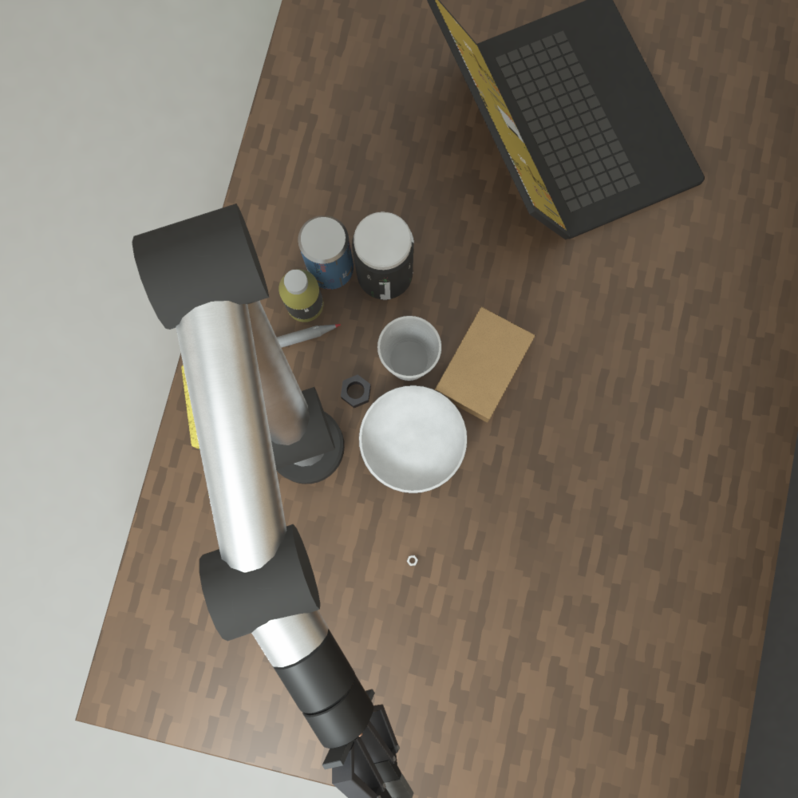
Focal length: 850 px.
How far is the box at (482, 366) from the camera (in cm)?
118.8
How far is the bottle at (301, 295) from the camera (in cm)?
114.1
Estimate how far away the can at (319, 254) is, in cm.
109.3
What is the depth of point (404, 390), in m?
1.16
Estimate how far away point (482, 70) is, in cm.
118.4
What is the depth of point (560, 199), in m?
1.23
